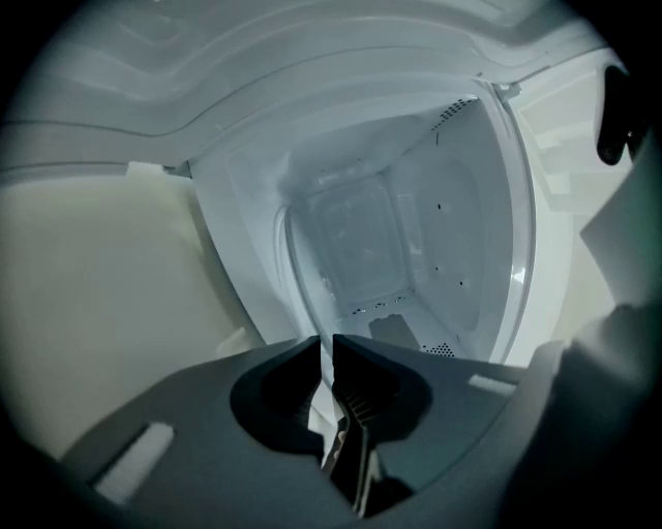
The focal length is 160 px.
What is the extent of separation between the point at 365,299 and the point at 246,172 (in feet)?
1.075

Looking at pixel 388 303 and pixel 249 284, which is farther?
pixel 388 303

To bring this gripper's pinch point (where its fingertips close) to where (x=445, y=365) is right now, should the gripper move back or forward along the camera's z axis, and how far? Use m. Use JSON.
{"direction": "back", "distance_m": 0.058}

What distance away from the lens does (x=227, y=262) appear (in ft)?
0.332

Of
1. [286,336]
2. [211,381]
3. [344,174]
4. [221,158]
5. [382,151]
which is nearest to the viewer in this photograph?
[211,381]

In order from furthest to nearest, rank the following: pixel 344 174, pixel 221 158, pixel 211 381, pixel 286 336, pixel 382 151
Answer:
pixel 344 174 > pixel 382 151 > pixel 286 336 > pixel 221 158 > pixel 211 381

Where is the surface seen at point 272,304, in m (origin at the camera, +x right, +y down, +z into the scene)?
(-0.044, 0.032, 0.111)

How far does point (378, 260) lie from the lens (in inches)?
13.28

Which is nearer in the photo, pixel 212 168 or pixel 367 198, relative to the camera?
pixel 212 168

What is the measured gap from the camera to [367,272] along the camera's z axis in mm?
345

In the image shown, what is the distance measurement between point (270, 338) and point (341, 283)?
9.48 inches

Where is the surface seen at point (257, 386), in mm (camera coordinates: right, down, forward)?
(-29, 49, 48)

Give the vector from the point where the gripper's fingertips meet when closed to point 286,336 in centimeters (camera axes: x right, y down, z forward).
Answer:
(-4.6, 0.9, 0.9)

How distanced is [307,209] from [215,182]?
0.747ft

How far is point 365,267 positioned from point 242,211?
287 millimetres

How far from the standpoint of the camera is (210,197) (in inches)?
3.41

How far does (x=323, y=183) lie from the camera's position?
26.9cm

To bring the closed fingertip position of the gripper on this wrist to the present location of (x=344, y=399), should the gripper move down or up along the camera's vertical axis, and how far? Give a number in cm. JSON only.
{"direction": "down", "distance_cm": 4.0}

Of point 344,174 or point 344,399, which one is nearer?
point 344,399

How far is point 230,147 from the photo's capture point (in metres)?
0.076

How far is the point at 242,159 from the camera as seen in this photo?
0.291ft

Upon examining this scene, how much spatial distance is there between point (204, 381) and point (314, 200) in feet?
1.028

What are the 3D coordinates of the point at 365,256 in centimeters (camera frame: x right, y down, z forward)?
(7.5, -1.1, 33.7)

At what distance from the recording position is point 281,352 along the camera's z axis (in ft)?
0.257

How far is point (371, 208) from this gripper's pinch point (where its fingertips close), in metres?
0.267

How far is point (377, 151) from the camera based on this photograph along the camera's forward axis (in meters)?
0.191

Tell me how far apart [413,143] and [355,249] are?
0.224m
